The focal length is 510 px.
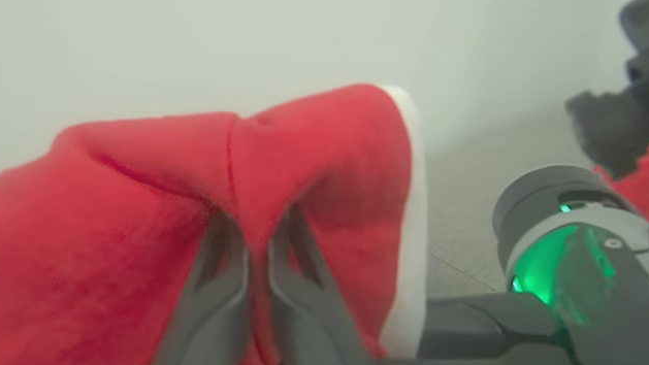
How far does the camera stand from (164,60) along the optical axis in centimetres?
56.5

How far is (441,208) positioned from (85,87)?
1.426 feet

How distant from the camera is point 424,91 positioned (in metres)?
0.890

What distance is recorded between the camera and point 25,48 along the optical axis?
0.464 m

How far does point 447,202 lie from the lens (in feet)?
2.123

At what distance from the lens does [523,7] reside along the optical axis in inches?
38.40

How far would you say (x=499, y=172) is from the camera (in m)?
0.742

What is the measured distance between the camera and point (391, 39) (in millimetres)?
787

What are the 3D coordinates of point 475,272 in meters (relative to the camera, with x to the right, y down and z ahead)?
(0.148, 0.089, 0.516)

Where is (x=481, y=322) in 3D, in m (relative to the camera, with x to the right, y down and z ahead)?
(0.038, 0.034, 0.126)

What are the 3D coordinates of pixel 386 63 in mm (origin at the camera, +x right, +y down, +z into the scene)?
(98, -188, 805)

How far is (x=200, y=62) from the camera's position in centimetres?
59.6

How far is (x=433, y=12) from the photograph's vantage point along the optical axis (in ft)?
2.700

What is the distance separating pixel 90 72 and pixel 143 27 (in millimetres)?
77
